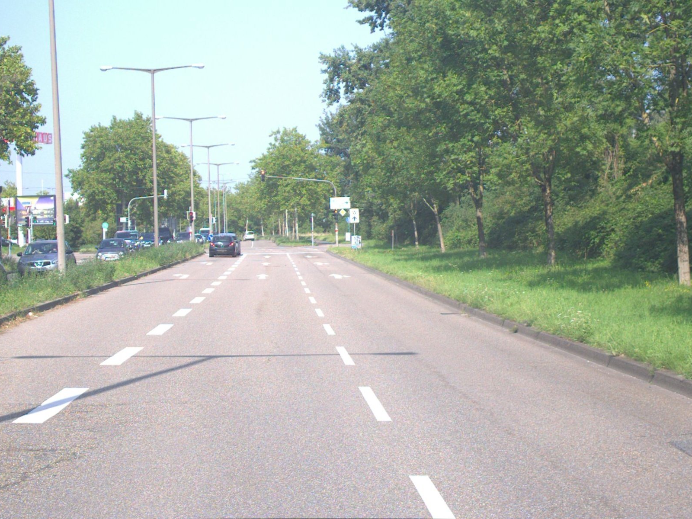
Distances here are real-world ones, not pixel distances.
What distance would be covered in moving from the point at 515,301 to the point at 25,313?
9492 mm

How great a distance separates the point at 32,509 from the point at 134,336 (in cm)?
1554

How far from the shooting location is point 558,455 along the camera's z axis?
35.2 feet

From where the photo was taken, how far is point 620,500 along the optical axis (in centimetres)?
881

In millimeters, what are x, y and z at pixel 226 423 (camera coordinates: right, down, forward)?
(-993, 1357, 12310)

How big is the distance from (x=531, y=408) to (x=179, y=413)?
3235 millimetres

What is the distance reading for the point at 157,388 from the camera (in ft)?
50.0

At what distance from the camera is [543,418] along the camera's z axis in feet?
41.6

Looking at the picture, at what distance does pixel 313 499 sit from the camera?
8837 millimetres

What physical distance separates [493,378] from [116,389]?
4333 mm

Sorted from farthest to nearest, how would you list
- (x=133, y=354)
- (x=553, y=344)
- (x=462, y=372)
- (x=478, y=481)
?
(x=553, y=344), (x=133, y=354), (x=462, y=372), (x=478, y=481)

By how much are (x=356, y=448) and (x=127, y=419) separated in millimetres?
2584

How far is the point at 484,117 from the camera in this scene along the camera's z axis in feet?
140

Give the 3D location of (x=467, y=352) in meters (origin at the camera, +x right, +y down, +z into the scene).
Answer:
(1.71, 1.29, 20.81)

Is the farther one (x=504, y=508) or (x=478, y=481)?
(x=478, y=481)

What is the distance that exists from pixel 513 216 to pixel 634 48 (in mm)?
44324

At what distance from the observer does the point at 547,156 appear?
43623 millimetres

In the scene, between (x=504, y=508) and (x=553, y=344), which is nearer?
(x=504, y=508)

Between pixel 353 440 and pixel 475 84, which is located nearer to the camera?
pixel 353 440

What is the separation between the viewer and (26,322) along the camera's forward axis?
26.6m

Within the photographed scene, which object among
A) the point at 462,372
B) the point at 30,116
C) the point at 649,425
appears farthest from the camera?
the point at 30,116

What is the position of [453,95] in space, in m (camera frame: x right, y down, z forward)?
(3.13, -4.73, 43.20)

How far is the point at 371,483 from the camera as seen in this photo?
30.4 ft
